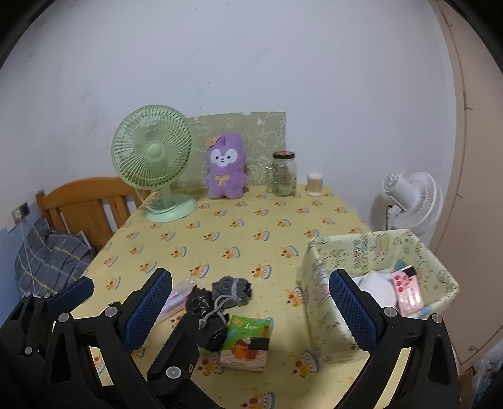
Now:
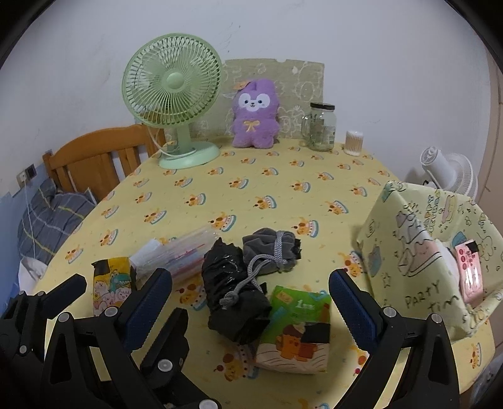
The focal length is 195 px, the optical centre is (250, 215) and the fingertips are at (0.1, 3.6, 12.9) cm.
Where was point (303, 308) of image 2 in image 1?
[249, 328]
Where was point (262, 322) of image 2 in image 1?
[222, 337]
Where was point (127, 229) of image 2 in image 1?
[127, 277]
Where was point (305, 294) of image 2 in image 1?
[252, 320]
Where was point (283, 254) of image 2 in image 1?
[238, 294]
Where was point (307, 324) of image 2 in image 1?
[252, 338]
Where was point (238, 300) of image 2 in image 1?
[206, 324]
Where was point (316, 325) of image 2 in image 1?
[258, 339]
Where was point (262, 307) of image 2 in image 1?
[221, 327]
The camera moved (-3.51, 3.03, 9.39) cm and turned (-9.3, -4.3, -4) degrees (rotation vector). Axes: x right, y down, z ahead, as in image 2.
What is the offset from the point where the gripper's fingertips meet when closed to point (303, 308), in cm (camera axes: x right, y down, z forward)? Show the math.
Same point in image 1: (249, 328)
Lens distortion: too large to triangulate
Estimated depth: about 13.9 cm
Right of the camera: about 4.3 cm
Down from the camera: about 7.5 cm
From the fingertips = (right, down, depth) - fingertips = (4.3, 7.5, 13.9) - (0.1, 3.6, 12.9) = (4.2, 3.9, 1.0) cm
Between the fingers? no
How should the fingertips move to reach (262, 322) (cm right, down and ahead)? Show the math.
Same point in image 1: (222, 337)
Lens distortion: too large to triangulate
Estimated depth: about 12.6 cm
Right of the camera: about 0.9 cm
Down from the camera: about 7.8 cm
From the fingertips = (right, down, depth) - fingertips = (0.9, 7.8, 12.6) - (0.1, 3.6, 12.9) = (0.8, 4.2, -0.3) cm
Between the fingers? no
